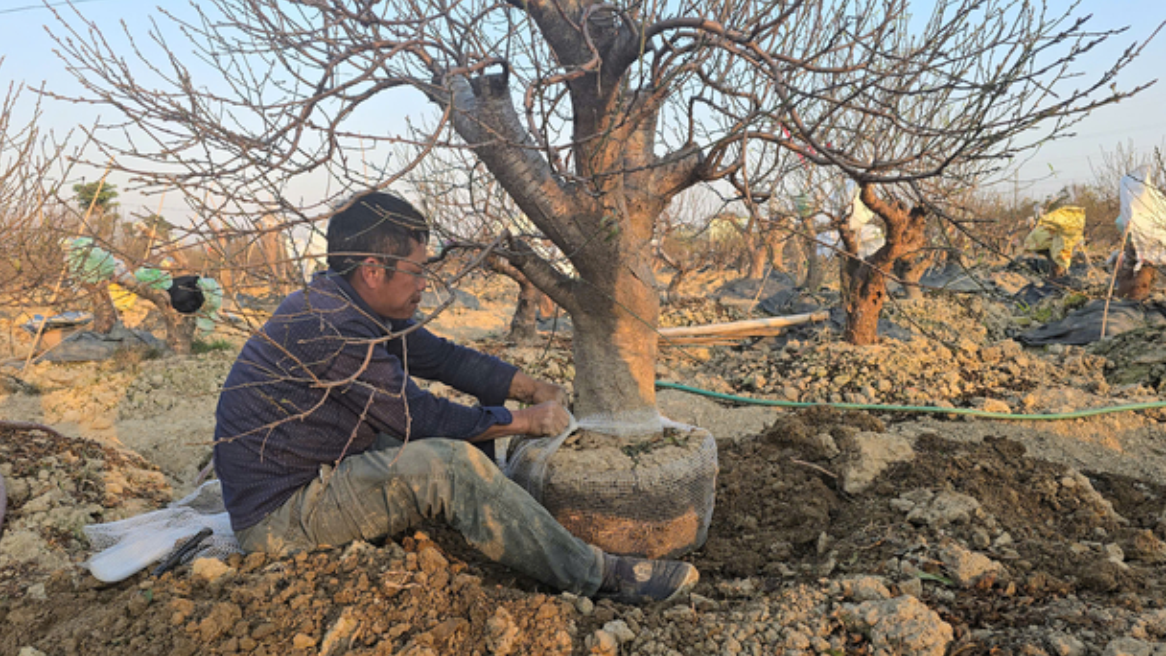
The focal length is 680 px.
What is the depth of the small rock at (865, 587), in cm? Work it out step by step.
Endpoints: (843, 593), (888, 589)
True size ≈ 12.2 cm
Apparent size = √((888 − 843)² + (593 − 589)²) = 45 px
Distance from the camera = focal length × true size ÷ apparent size = 680 × 12.2 ÷ 45 = 184.4 cm
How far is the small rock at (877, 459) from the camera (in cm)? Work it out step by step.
Endpoints: (840, 485), (909, 440)
True size ≈ 36.9 cm
Apparent size = √((909 − 840)² + (485 − 440)²) = 82 px
Distance from the camera = focal length × true size ÷ apparent size = 680 × 36.9 ÷ 82 = 306.0 cm
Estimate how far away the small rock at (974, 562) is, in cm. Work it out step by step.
Endpoints: (938, 551), (1000, 575)
True size ≈ 19.1 cm
Apparent size = √((1000 − 938)² + (575 − 551)²) = 66 px
Distance from the camera = focal length × true size ÷ apparent size = 680 × 19.1 ÷ 66 = 196.8 cm
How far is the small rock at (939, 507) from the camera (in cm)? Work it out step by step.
Endpoints: (906, 517), (979, 504)
True size ≈ 26.4 cm
Apparent size = √((979 − 906)² + (517 − 504)²) = 74 px
Distance from the camera = focal length × true size ÷ apparent size = 680 × 26.4 ÷ 74 = 242.6 cm
